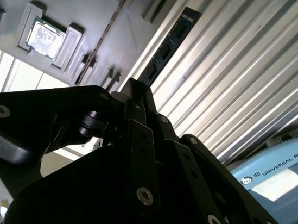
The distance from the camera to the ram located at column 170, row 41 comes out to 14.4 cm.
Physically, the ram located at column 170, row 41 is about 5.7 cm in length.
